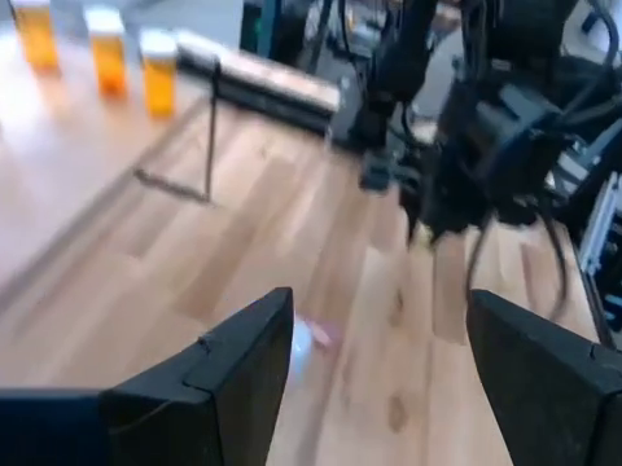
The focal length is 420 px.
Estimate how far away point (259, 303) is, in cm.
9.5
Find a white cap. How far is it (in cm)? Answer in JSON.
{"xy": [158, 44], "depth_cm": 32.6}
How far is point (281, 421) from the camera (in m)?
0.36
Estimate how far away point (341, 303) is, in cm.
45.8
